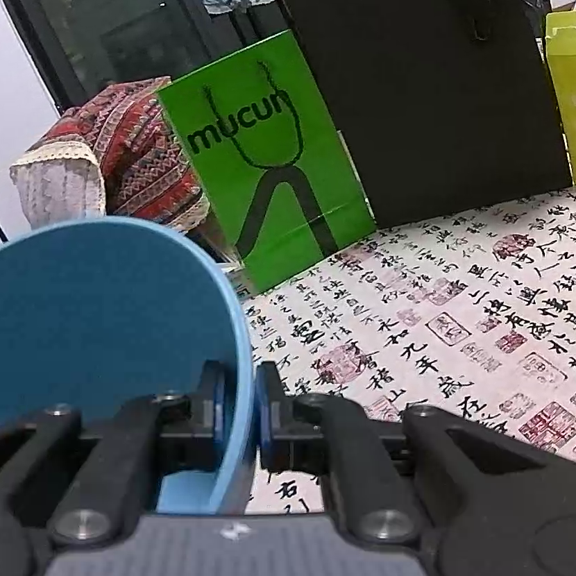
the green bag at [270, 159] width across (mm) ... 178
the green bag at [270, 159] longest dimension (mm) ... 278
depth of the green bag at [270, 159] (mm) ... 603
